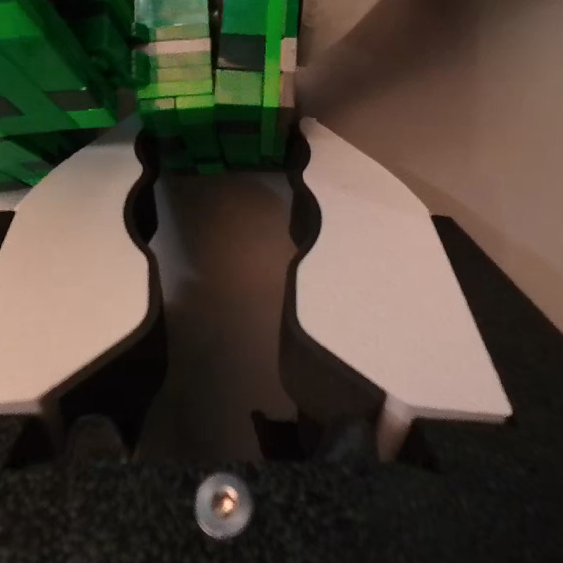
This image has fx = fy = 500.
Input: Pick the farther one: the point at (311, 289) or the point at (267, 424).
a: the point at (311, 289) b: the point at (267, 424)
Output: b
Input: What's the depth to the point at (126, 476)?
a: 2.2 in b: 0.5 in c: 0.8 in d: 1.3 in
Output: a
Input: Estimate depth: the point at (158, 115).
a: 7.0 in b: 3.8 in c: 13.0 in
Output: b
